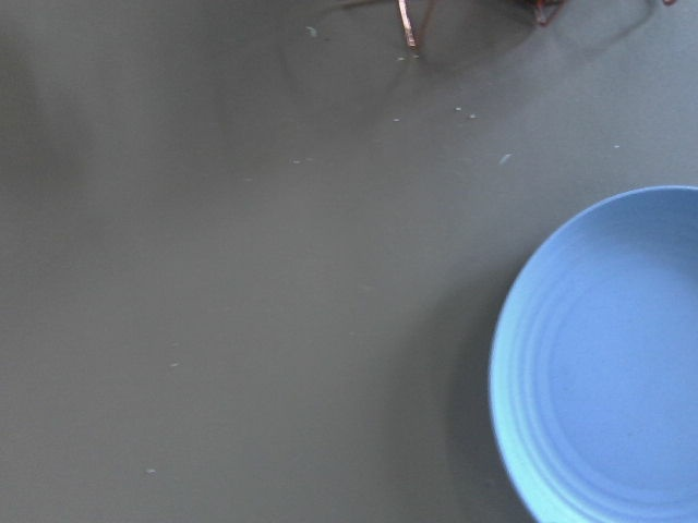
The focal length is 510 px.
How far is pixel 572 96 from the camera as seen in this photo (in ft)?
1.089

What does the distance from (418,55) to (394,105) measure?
0.038 meters

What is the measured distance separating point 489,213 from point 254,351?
16.8 cm

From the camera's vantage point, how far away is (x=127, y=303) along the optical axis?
0.303 metres

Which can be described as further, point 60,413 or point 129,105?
point 129,105

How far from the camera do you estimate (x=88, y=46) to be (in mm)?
321

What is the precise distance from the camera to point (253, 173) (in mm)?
316

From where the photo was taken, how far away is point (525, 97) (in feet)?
1.084

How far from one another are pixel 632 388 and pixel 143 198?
319mm

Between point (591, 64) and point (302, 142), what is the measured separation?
19.8 cm

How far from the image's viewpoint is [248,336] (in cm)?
30.4

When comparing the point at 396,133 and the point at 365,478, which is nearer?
the point at 365,478

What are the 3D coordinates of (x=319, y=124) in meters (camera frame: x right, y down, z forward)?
(-0.019, -0.089, 0.322)

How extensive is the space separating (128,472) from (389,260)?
19.7 centimetres

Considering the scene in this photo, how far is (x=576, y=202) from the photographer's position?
0.324 metres

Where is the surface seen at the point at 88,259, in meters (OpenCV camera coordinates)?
(-0.157, -0.003, 0.305)

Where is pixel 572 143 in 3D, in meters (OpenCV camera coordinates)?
(0.144, -0.079, 0.328)

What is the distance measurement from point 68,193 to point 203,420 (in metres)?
0.160

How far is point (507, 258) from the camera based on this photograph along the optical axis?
0.317 meters

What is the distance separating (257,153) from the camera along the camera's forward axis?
1.043 ft
